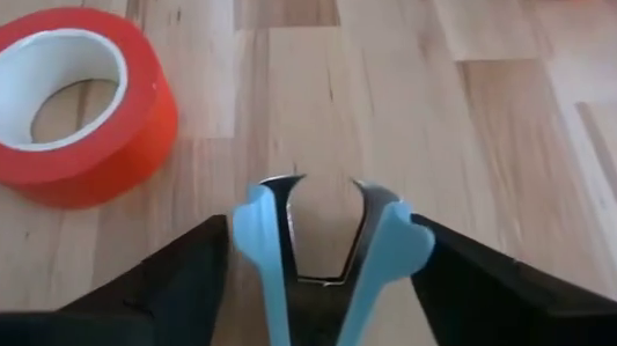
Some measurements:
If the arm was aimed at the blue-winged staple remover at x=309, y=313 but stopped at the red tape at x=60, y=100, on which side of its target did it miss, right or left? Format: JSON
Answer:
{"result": "left"}
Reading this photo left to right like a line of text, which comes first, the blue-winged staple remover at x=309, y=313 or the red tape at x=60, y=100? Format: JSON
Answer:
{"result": "the red tape"}
